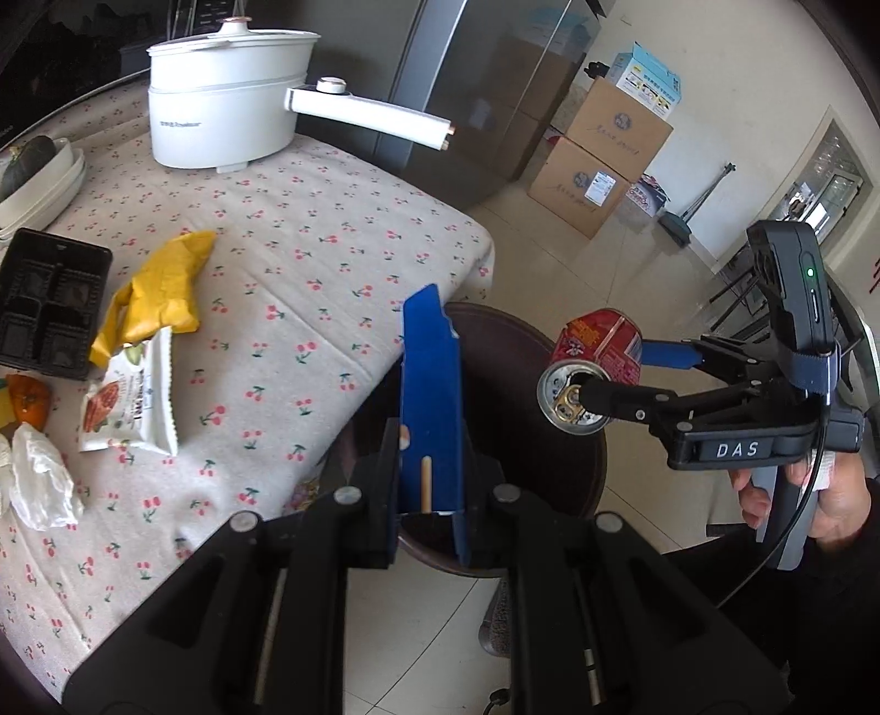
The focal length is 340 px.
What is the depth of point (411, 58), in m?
0.38
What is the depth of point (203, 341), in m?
0.20
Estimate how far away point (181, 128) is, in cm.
25.1
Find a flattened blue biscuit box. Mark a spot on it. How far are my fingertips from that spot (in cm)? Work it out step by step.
Where the fingertips would meet: at (424, 433), depth ≈ 13.1 cm
Flattened blue biscuit box: at (432, 407), depth ≈ 10.3 cm
Forward = object depth − fingertip depth = 10.3 − 13.1 = -2.8 cm
Right of the fingertips ≈ 0.2 cm
Down from the fingertips ≈ -1.6 cm
Distance = √(forward² + right² + down²) = √((-2.8)² + 0.2² + (-1.6)²) = 3.2 cm
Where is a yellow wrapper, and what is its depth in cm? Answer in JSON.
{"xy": [160, 291], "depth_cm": 18.7}
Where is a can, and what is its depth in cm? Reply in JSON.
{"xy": [594, 368], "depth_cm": 16.5}
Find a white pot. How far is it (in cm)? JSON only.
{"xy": [225, 121], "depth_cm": 27.1}
